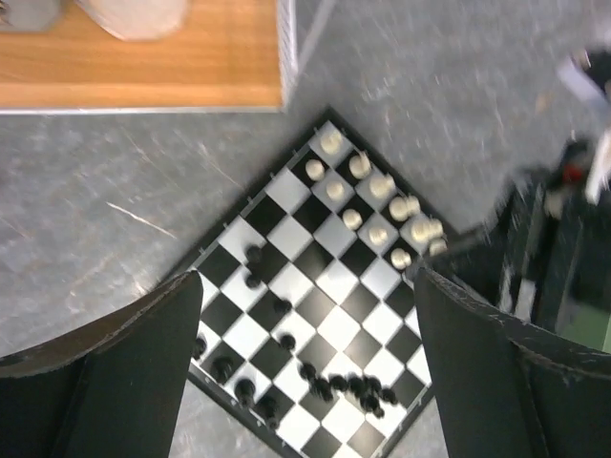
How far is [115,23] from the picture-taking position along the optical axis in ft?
1.156

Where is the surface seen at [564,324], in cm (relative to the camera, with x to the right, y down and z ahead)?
(13.5, 5.0, 21.0)

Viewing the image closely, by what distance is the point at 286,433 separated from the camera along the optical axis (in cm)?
38.7

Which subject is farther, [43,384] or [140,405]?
[140,405]

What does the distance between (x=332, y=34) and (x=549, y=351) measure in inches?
16.77

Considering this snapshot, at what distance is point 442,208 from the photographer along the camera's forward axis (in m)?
0.447

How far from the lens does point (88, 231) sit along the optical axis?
0.381 metres

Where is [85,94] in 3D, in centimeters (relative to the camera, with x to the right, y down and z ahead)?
(-20.0, -12.2, 37.6)

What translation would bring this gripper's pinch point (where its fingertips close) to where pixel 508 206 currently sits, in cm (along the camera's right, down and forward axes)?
(9.9, -3.0, 5.1)

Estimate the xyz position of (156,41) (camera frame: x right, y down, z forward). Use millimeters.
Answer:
(-140, -176, 388)

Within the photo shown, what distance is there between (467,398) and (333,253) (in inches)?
12.03

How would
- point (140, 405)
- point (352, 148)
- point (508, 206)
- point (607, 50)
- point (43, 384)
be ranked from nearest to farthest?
point (43, 384), point (140, 405), point (607, 50), point (508, 206), point (352, 148)

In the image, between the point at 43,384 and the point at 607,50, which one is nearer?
the point at 43,384

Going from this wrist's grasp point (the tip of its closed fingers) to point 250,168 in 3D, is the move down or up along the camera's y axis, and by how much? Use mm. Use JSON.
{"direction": "up", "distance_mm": 79}

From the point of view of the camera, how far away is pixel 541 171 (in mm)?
189

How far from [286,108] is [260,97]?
0.092 ft

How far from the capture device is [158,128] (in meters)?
0.397

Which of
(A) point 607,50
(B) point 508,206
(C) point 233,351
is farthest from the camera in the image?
(C) point 233,351

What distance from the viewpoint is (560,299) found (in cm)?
19.9

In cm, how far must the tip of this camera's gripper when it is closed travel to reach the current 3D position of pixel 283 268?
24.7

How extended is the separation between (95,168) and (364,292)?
0.280 m

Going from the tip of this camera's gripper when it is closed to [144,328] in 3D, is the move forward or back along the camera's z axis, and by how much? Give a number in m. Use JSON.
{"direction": "back", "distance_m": 0.052}

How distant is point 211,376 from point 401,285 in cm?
20.2

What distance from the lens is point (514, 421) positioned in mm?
77

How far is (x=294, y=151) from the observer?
40.4 centimetres

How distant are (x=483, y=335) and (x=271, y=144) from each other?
1.153 feet

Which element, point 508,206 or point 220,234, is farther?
point 220,234
